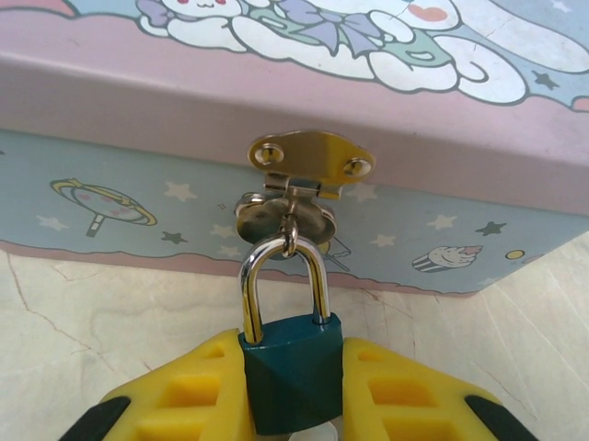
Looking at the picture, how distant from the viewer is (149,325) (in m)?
0.105

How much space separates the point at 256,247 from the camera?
0.242 ft

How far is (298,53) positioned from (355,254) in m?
0.058

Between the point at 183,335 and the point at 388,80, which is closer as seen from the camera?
the point at 388,80

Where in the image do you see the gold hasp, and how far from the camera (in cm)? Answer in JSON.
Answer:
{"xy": [311, 154], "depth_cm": 6.3}

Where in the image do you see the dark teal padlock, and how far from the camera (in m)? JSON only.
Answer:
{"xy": [294, 372], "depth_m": 0.073}

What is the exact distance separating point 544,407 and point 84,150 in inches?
5.94

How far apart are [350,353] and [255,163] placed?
4.7 centimetres

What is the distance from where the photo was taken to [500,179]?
0.070 meters

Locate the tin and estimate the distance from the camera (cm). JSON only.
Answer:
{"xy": [184, 197], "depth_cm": 8.0}

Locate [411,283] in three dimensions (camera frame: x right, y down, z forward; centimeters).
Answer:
(4.0, 2.1, 12.0)

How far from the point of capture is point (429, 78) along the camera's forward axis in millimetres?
67

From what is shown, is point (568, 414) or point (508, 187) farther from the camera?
point (568, 414)

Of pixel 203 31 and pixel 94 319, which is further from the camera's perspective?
pixel 94 319

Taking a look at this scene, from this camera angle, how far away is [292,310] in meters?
0.116

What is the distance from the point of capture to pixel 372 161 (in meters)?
0.064

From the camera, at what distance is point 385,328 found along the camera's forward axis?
0.120 m

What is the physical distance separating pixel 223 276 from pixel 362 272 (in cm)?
4.4

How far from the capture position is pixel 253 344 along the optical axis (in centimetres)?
7.6

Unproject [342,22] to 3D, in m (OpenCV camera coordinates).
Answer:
(0.010, -0.039, 0.070)
